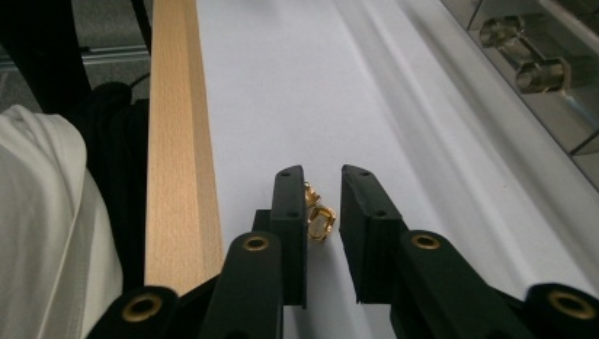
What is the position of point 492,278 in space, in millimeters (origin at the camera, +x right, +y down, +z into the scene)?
(70, 40, 114)

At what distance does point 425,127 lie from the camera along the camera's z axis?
0.506 feet

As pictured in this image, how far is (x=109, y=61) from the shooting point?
119.7 cm

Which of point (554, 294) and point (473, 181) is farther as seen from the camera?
point (473, 181)

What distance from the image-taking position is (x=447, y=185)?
0.446 ft

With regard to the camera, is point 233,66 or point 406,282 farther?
point 233,66

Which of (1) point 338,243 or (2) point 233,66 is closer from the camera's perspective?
(1) point 338,243

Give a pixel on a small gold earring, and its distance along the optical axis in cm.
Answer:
[320,220], 10.5 cm

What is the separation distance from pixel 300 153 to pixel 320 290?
58 mm

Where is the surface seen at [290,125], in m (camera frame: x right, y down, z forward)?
(-0.004, -0.020, 0.149)

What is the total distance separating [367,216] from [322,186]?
58 mm

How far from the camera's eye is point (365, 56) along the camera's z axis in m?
0.183

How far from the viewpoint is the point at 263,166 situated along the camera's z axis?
0.444 feet

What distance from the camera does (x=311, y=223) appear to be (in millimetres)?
107

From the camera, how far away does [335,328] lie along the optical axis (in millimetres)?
102

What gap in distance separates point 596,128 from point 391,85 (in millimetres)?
90

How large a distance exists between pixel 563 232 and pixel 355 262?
104mm

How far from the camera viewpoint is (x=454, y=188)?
0.136 meters
